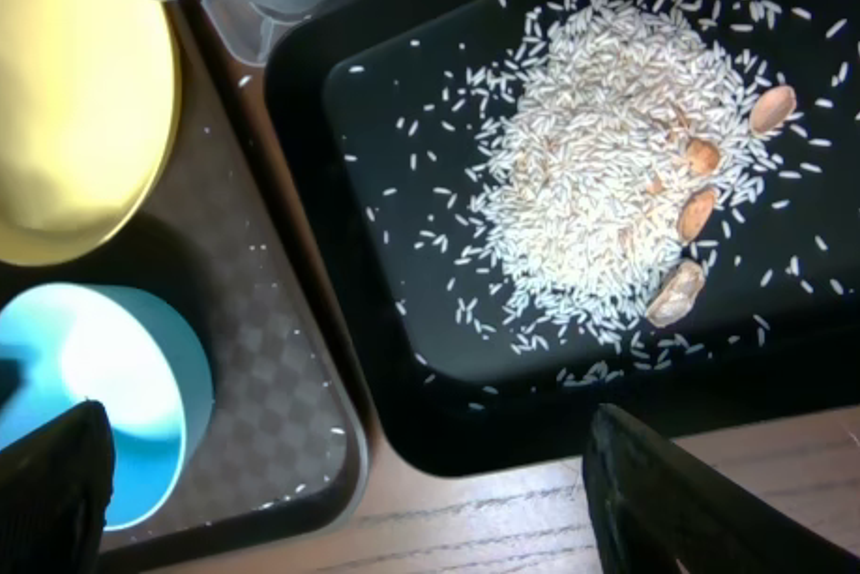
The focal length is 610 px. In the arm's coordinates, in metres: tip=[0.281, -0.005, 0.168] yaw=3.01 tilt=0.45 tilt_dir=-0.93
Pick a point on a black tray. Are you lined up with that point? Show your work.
Black tray: pixel (853, 351)
Where the gripper would land: (473, 271)
Error right in the image ≈ 0.136 m
Error up in the image ≈ -0.019 m
Image right, in the arm's axes = (cos(yaw), sin(yaw)) = (cos(3.01), sin(3.01)) = (-0.991, 0.131)
Image up, in the arm's axes = (-sin(yaw), cos(yaw)) = (-0.131, -0.991)
Move = error right * image right + error up * image up = 0.136 * (-0.991, 0.131) + (-0.019) * (-0.131, -0.991) = (-0.132, 0.037) m
Goal = tip + move = (0.281, -0.005) + (-0.132, 0.037) = (0.149, 0.032) m
Distance to move = sqrt((-0.132)^2 + 0.037^2) = 0.137 m
Lined up (within 0.02 m)? 0.137 >= 0.02, so no
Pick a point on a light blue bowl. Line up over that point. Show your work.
Light blue bowl: pixel (103, 346)
Where the gripper would land: (473, 271)
Error right in the image ≈ -0.184 m
Error up in the image ≈ -0.049 m
Image right, in the arm's axes = (cos(yaw), sin(yaw)) = (cos(3.01), sin(3.01)) = (-0.991, 0.131)
Image up, in the arm's axes = (-sin(yaw), cos(yaw)) = (-0.131, -0.991)
Move = error right * image right + error up * image up = -0.184 * (-0.991, 0.131) + (-0.049) * (-0.131, -0.991) = (0.189, 0.024) m
Goal = tip + move = (0.281, -0.005) + (0.189, 0.024) = (0.470, 0.019) m
Distance to move = sqrt(0.189^2 + 0.024^2) = 0.191 m
Lined up before moving (within 0.02 m)? 0.191 >= 0.02, so no
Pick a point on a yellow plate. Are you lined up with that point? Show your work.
Yellow plate: pixel (32, 79)
Where the gripper would land: (473, 271)
Error right in the image ≈ -0.232 m
Error up in the image ≈ 0.088 m
Image right, in the arm's axes = (cos(yaw), sin(yaw)) = (cos(3.01), sin(3.01)) = (-0.991, 0.131)
Image up, in the arm's axes = (-sin(yaw), cos(yaw)) = (-0.131, -0.991)
Move = error right * image right + error up * image up = -0.232 * (-0.991, 0.131) + 0.088 * (-0.131, -0.991) = (0.218, -0.118) m
Goal = tip + move = (0.281, -0.005) + (0.218, -0.118) = (0.499, -0.123) m
Distance to move = sqrt(0.218^2 + (-0.118)^2) = 0.248 m
Lined up (within 0.02 m)? 0.248 >= 0.02, so no
